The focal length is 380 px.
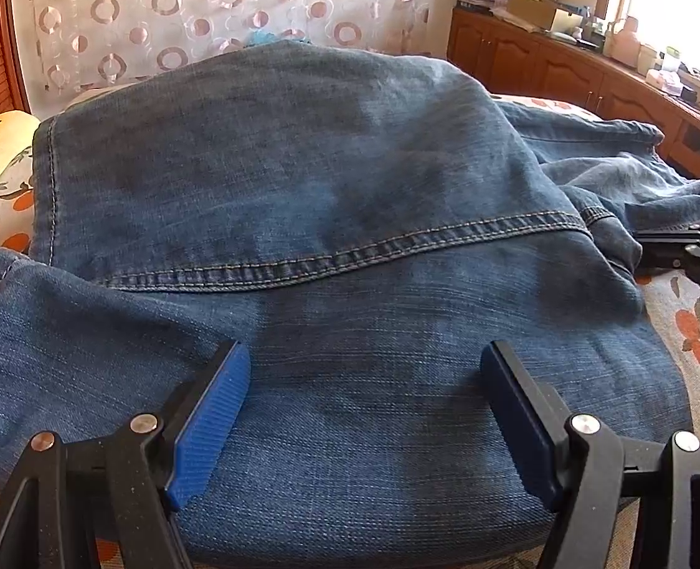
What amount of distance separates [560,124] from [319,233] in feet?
0.86

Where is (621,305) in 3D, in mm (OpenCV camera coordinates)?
(118, 12, 137)

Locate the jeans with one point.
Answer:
(312,219)

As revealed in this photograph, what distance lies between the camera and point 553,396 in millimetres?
81

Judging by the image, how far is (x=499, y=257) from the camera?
14.1 cm

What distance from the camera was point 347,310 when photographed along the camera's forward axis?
129mm

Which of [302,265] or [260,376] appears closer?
[260,376]

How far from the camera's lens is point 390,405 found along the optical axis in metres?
0.11

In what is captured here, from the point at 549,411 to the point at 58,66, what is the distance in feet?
7.23

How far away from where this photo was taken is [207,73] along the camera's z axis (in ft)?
0.55

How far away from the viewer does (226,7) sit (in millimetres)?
1412

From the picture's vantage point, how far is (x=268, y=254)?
13.9cm

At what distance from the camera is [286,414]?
0.11m

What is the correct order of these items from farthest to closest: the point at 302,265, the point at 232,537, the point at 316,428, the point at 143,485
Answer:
the point at 302,265
the point at 316,428
the point at 232,537
the point at 143,485

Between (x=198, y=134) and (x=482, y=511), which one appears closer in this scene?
(x=482, y=511)

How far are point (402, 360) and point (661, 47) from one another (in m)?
1.88

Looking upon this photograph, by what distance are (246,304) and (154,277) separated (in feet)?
0.12

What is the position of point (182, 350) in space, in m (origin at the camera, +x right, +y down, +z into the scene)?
(-0.054, 0.022, 0.115)
